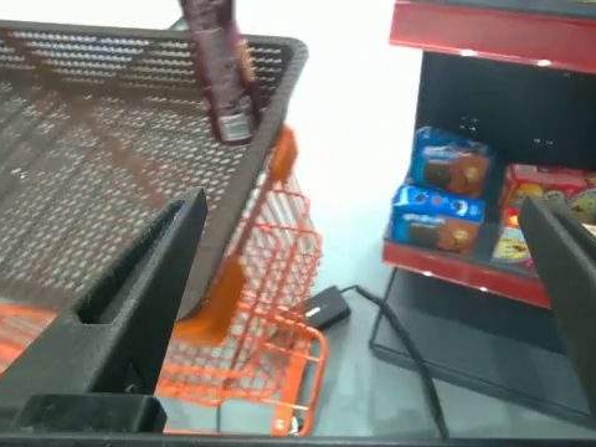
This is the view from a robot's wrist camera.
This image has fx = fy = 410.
**Question:** What's the distance to the surface at [486, 324] from the camera position (millimetres)?
**Answer:** 970mm

**Question:** Camera-to-surface at [535, 381] range (millimetres)?
**Answer:** 888mm

**Question:** Estimate how far from the lens the surface at [217, 67] is. (Unit: millimetres)
**Answer:** 373mm

**Question:** Is the surface at [581, 159] less than 2000mm from the camera? True or false?
**Answer:** true

**Question:** So how far away from us is the surface at [569, 24] in this picture (millimetres)?
**Answer:** 341mm

**Question:** Say the depth of the surface at [460, 41]. (Unit: millimetres)
**Answer:** 380mm

